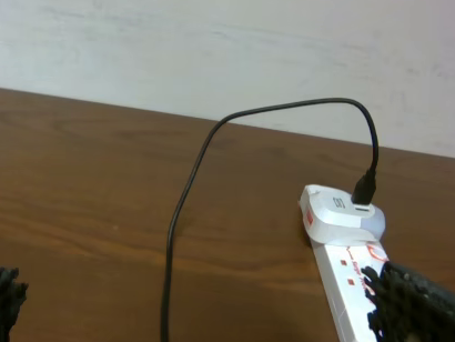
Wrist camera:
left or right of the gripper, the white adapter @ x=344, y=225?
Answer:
It's right for the white adapter @ x=344, y=225.
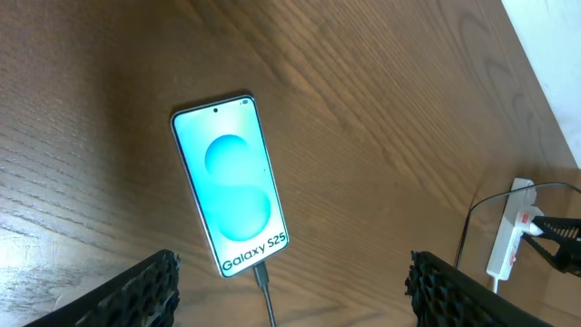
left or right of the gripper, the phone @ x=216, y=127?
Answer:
It's left for the phone @ x=216, y=127.
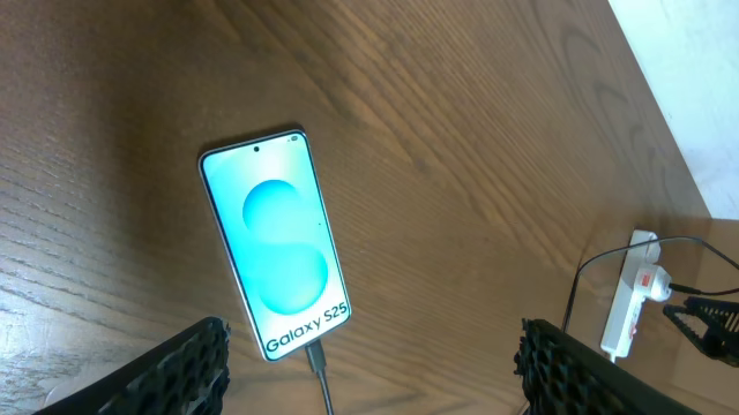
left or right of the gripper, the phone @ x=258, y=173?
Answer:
It's left for the phone @ x=258, y=173.
